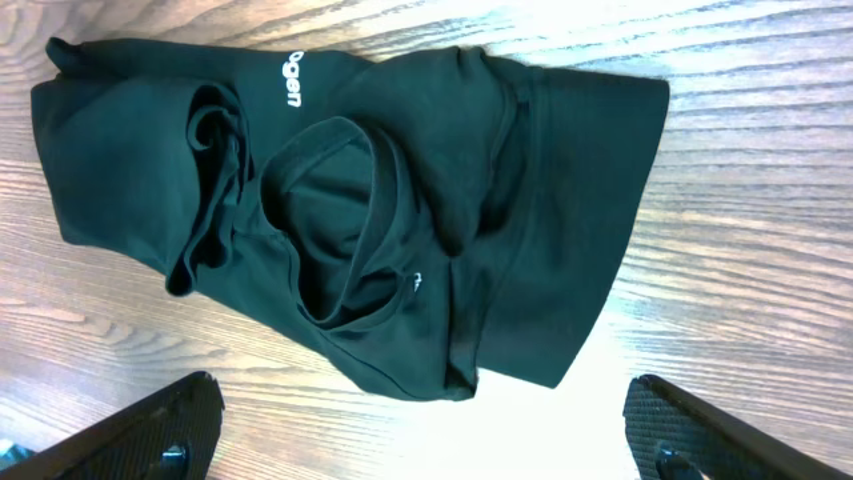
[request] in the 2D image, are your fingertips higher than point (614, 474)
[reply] yes
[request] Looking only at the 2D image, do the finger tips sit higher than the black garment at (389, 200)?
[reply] no
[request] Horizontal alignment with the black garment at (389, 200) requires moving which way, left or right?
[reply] left
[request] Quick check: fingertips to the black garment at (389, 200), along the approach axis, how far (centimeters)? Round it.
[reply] 13 cm
